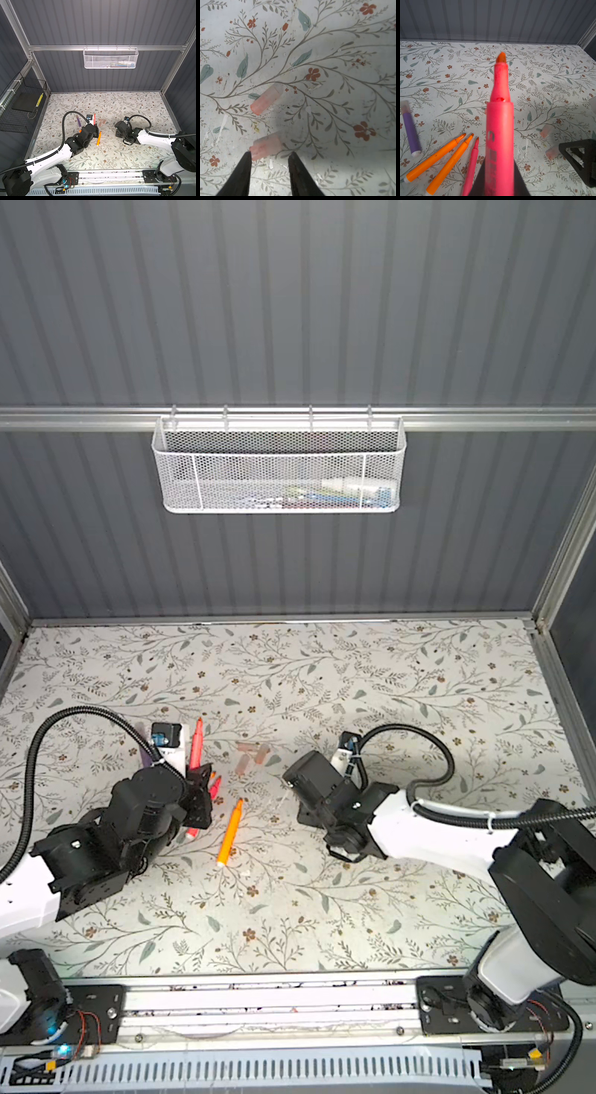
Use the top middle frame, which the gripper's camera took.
From the viewpoint of this photo, the pale pink pen cap near <266, 147> is 128 millimeters away.
The range from the camera to the spot at pixel <200, 143> is 124 millimeters.
The depth of the spot at pixel <223, 54> is 134 millimeters.
The z-distance from the camera to the spot at pixel <216, 132> is 126 millimeters.
Between the spot at pixel <280, 148> and the pale pink pen cap near <266, 147>, the distance is 17 millimeters.
The spot at pixel <254, 134> has a depth from the camera of 128 millimeters.
Seen from the camera, the spot at pixel <280, 148> lies at a depth of 128 millimeters.
The spot at pixel <342, 169> is at a depth of 130 millimeters.
